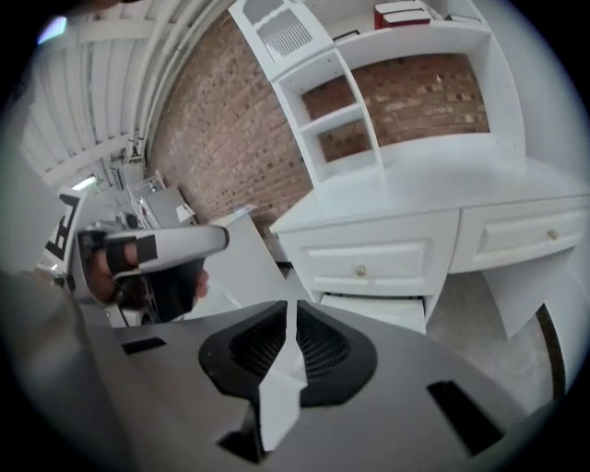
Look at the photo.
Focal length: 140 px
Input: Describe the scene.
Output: A wide-angle view shows a white desk with shelves above it, standing against a brick wall. A gripper is at the bottom of the view, and a hand holding a similar-looking device is on the left. The room has a white ceiling, and a red and white item sits on an upper shelf.
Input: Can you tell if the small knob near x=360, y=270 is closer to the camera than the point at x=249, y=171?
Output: yes
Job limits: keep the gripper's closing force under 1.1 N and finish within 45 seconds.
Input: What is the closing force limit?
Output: The closing force must stay under 1.1 N.
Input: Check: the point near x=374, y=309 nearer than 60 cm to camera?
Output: yes
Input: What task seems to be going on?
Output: Someone seems to be using hand-held grippers near a desk, but the exact task isn't clear.
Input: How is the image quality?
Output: The picture is bright but somewhat soft, with fisheye distortion and dark corners.
